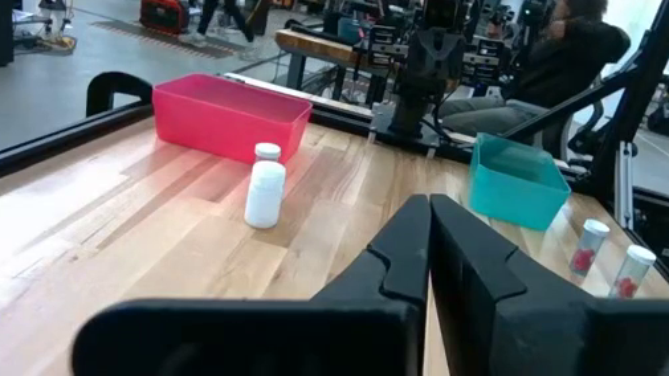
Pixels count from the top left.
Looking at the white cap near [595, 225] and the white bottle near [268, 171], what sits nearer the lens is the white bottle.
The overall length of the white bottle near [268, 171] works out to 68 millimetres.
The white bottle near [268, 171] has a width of 31 millimetres.
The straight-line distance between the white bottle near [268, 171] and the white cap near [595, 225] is 369 millimetres.
